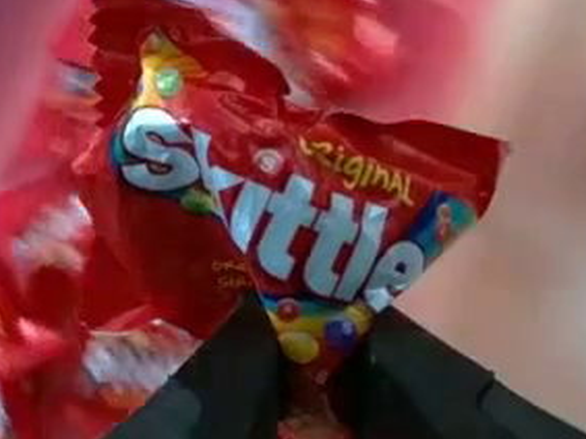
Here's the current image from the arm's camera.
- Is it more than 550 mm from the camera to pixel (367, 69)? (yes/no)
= No
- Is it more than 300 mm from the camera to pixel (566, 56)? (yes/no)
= No
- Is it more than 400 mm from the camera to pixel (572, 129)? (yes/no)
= No
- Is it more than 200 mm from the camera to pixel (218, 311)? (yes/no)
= No
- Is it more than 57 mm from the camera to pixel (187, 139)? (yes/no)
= Yes
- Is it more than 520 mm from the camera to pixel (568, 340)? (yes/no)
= No
